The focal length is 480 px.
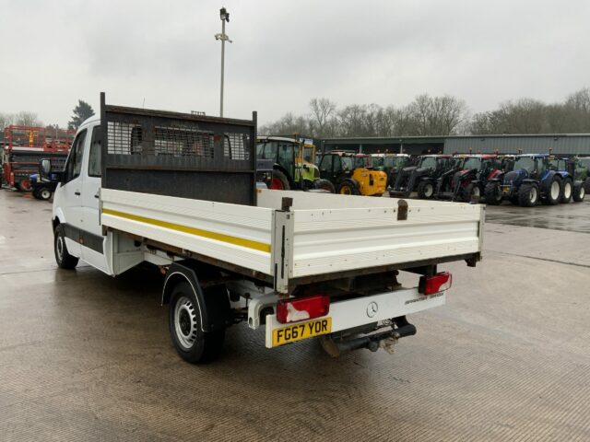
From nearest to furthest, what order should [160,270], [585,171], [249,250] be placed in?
1. [249,250]
2. [160,270]
3. [585,171]

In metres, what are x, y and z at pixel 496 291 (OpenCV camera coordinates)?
(2.84, 0.99, 6.70)

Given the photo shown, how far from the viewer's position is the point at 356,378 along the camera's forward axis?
3920mm

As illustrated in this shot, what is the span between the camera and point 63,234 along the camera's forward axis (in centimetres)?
704

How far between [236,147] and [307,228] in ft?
12.6

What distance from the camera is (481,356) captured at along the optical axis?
173 inches

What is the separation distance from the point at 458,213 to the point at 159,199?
2453mm

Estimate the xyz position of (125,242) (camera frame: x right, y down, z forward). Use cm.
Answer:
(-185, 24, 519)

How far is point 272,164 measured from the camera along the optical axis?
1554 cm

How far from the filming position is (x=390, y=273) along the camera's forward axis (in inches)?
153

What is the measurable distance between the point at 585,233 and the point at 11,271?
43.8 ft

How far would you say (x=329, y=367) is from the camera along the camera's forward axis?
4117 mm

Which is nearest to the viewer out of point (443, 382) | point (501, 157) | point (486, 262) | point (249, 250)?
point (249, 250)

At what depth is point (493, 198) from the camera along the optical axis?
2041 cm

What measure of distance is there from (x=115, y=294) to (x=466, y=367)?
4.33 meters

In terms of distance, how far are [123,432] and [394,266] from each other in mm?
2109

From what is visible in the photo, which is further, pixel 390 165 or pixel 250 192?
pixel 390 165

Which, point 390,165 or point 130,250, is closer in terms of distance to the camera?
point 130,250

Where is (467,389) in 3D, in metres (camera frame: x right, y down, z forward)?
(1.37, 1.33, 3.76)

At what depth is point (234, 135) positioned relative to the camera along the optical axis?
6398 mm

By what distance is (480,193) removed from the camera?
2127 centimetres

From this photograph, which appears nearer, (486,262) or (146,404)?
(146,404)

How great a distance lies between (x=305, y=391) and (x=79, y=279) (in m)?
4.53
